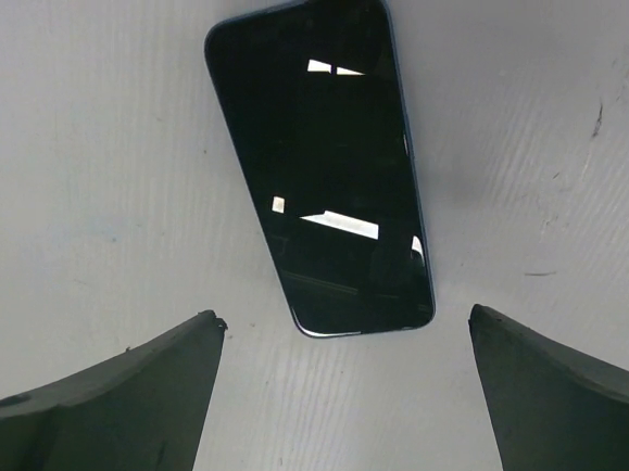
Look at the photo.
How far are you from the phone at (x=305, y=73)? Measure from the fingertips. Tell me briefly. Distance from the claw tips to the phone at (x=305, y=73) is estimated at 93 mm.
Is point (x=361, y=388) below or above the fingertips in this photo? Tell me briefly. In the photo, point (x=361, y=388) is below the fingertips.
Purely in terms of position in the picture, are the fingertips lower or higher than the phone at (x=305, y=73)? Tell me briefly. In the picture, the fingertips appear lower than the phone at (x=305, y=73).
